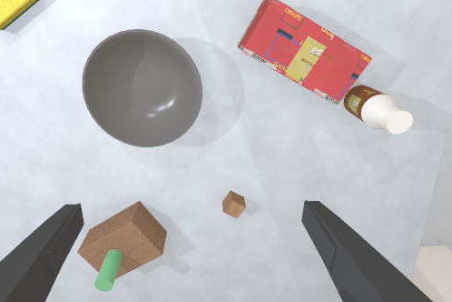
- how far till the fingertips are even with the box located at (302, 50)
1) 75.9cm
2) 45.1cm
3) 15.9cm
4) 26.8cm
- 4)
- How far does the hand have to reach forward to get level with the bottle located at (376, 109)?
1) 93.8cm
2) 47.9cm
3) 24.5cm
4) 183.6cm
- 3)
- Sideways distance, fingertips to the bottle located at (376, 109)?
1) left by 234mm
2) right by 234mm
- 2)
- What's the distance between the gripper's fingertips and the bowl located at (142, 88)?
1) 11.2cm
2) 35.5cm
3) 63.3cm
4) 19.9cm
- 2)
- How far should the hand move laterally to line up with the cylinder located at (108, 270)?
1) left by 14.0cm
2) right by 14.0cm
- 1)
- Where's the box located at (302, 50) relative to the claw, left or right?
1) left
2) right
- 2)
